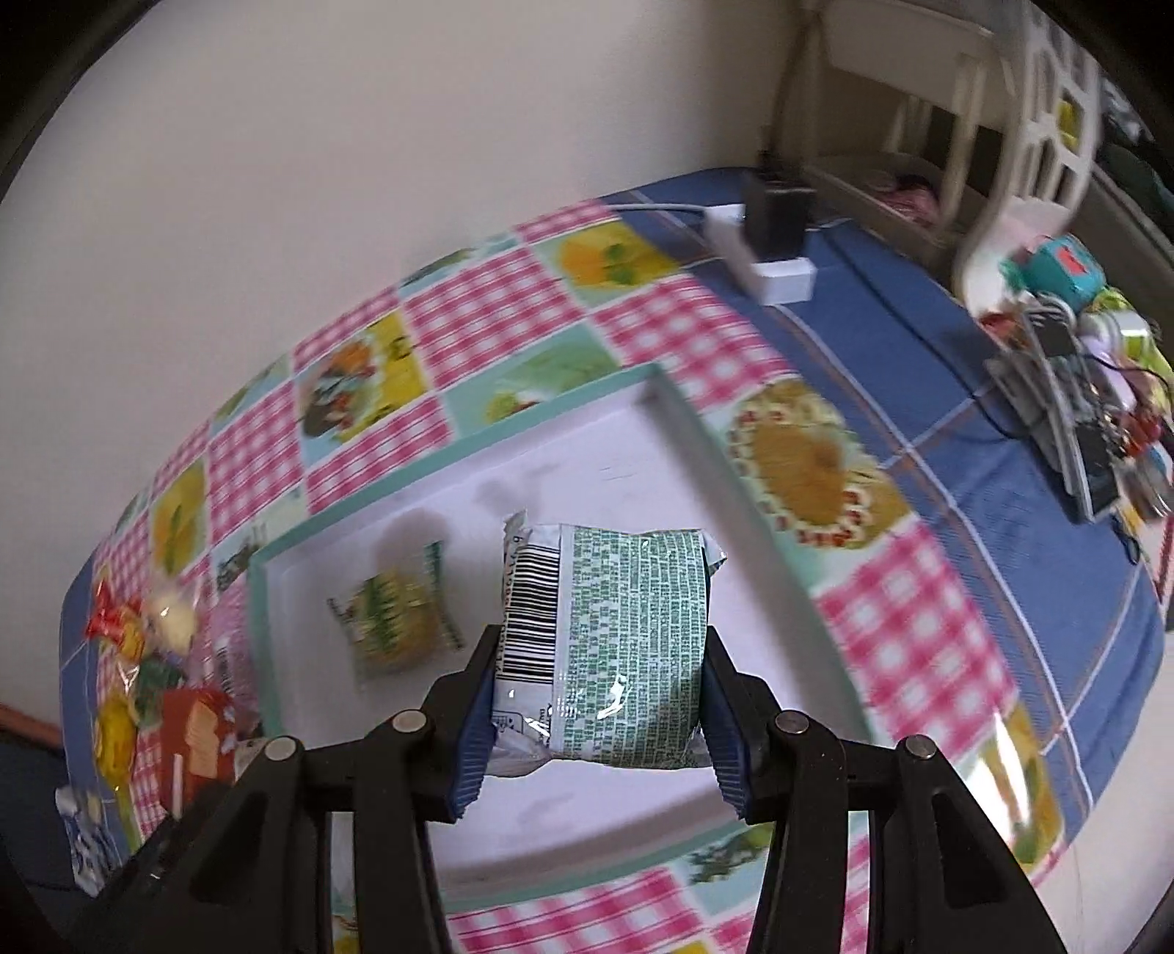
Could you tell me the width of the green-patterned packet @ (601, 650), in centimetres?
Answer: about 4.6 centimetres
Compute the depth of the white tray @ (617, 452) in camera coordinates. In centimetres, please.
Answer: about 25.6 centimetres
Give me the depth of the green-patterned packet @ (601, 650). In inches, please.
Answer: about 3.9 inches
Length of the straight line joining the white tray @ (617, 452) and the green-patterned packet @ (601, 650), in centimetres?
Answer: about 17.2 centimetres
